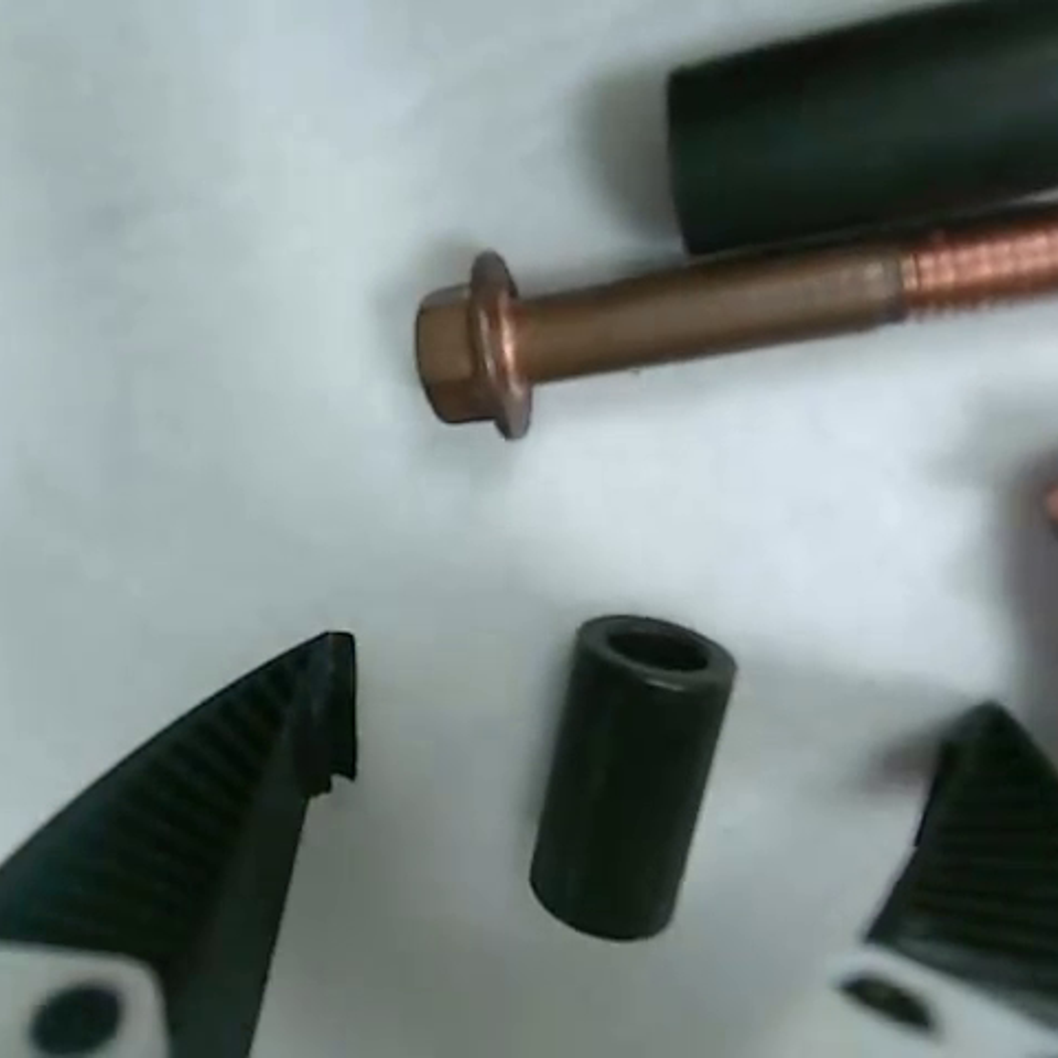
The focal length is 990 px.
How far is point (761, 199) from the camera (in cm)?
9.1
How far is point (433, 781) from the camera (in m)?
0.133
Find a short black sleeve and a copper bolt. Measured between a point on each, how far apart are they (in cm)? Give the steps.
Short black sleeve: at (631, 770), depth: about 11.1 cm
Copper bolt: at (686, 318), depth: about 9.8 cm
Difference in the image plane: about 4.8 cm
Depth difference = 11.1 - 9.8 = 1.3 cm
Total distance = sqrt(difference in the image plane^2 + depth difference^2) = sqrt(4.8^2 + 1.3^2) = 5.0 cm
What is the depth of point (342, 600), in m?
0.129
